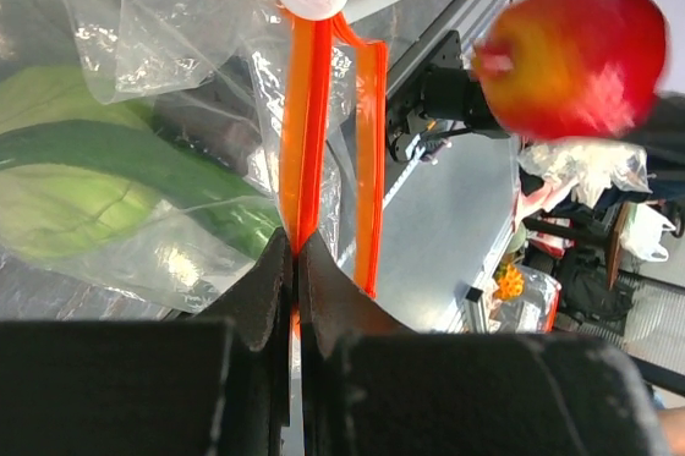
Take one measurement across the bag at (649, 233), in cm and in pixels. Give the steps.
Physical size ≈ 27.2 cm
Endpoints: (640, 257), (657, 213)
Apparent size = √((657 − 640)² + (257 − 213)²) = 47 px
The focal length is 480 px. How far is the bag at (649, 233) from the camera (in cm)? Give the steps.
Depth = focal length × physical size ÷ apparent size = 480 × 27.2 ÷ 47 = 277.8 cm
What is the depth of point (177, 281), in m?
0.356
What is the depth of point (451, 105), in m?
0.563
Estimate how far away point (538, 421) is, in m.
0.030
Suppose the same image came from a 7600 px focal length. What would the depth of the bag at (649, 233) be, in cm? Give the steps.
Depth = focal length × physical size ÷ apparent size = 7600 × 27.2 ÷ 47 = 4398.3 cm
